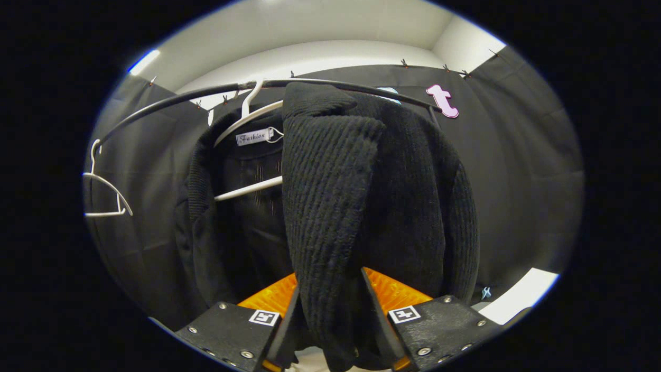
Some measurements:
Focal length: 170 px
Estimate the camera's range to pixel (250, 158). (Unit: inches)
I'd estimate 7.6 inches.
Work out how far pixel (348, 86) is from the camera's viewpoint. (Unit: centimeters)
25.3 centimeters or so.
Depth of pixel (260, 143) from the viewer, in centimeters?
Around 18.8 centimeters.
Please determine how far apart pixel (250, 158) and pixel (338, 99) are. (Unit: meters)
The distance is about 0.142 meters.
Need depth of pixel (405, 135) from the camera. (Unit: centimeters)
10.9 centimeters from the camera.
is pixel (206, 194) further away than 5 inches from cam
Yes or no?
Yes
